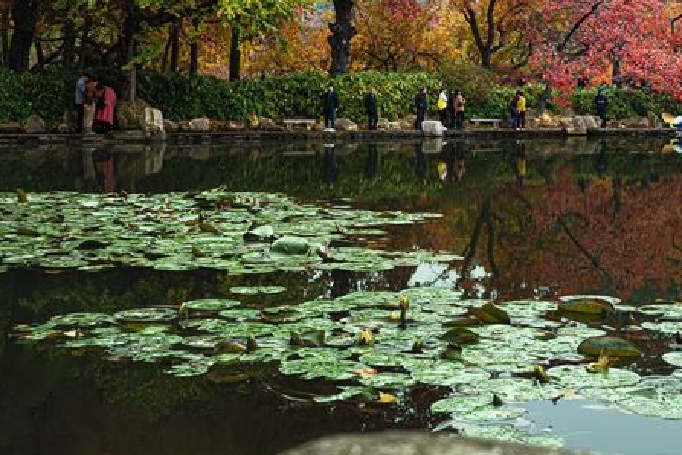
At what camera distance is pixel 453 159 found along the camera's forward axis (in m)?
20.5

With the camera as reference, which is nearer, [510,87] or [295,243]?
[295,243]

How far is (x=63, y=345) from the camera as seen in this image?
215 inches

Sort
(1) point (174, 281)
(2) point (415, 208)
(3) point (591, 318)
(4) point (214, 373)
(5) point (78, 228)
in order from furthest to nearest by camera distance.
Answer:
(2) point (415, 208) > (5) point (78, 228) > (1) point (174, 281) > (3) point (591, 318) > (4) point (214, 373)

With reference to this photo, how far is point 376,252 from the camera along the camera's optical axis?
326 inches

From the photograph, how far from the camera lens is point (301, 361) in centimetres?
501

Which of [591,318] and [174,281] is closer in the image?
[591,318]

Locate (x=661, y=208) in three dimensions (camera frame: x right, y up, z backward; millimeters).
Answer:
(4252, 254, -12100)

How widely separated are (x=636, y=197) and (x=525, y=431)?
32.8 ft

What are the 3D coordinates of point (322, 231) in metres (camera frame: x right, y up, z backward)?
(-0.19, -0.04, -9.35)

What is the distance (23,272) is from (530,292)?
404 centimetres

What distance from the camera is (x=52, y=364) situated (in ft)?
16.8

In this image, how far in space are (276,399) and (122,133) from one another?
20219mm

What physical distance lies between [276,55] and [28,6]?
38.8 ft

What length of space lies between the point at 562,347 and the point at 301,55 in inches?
1249

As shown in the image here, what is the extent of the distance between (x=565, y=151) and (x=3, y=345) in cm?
1994

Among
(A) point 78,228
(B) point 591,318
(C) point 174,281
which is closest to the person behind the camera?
(B) point 591,318

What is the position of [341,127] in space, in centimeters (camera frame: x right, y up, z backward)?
(0, 310, -2829)

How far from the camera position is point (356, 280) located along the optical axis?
7.27 m

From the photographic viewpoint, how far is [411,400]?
4463mm

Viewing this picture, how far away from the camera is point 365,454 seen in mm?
2156

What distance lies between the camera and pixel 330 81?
95.4ft

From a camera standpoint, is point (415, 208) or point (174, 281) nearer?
point (174, 281)
